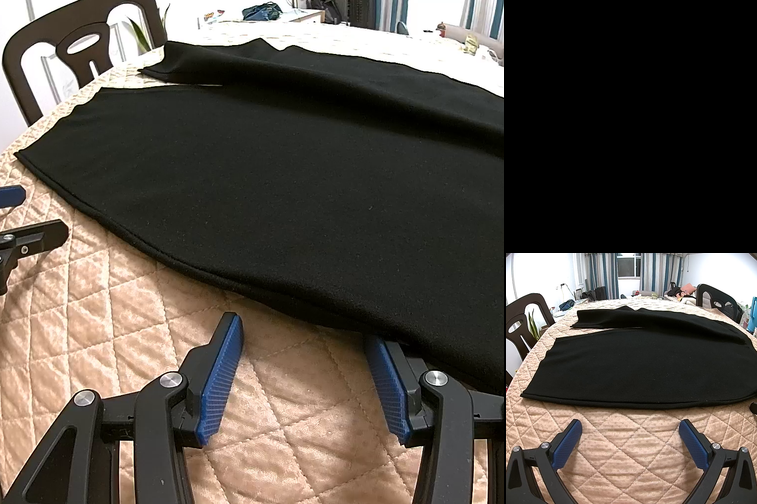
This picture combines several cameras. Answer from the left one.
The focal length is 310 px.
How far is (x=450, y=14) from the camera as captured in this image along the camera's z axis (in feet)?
7.629

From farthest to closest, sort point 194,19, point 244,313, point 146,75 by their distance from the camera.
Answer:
point 194,19 > point 146,75 > point 244,313

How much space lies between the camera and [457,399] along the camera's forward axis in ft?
0.201

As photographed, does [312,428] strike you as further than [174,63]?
No

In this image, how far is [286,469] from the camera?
3.52 inches

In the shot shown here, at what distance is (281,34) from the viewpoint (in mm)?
436

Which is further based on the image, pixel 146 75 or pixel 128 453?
pixel 146 75

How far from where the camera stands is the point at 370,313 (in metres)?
0.107

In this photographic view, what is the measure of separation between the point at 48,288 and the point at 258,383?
13.8 centimetres

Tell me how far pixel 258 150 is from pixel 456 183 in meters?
0.133

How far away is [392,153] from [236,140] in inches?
4.39

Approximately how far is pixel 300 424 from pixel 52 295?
0.151 metres

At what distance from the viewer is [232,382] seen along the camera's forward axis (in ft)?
0.346

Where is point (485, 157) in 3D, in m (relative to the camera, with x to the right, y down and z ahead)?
(0.172, -0.071, 0.170)

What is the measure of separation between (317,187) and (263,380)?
0.108 meters

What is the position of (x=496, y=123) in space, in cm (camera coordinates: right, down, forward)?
(21.6, -11.8, 19.1)

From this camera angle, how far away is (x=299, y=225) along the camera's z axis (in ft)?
0.495

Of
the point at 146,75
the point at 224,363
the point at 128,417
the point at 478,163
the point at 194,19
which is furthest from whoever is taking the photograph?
the point at 194,19

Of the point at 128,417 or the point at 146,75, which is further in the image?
the point at 146,75

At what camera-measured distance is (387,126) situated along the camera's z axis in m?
0.204

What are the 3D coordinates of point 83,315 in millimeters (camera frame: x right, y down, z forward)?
(-91, 33, 142)

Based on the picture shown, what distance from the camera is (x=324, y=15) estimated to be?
242.2 centimetres

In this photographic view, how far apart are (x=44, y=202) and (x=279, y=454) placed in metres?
0.249
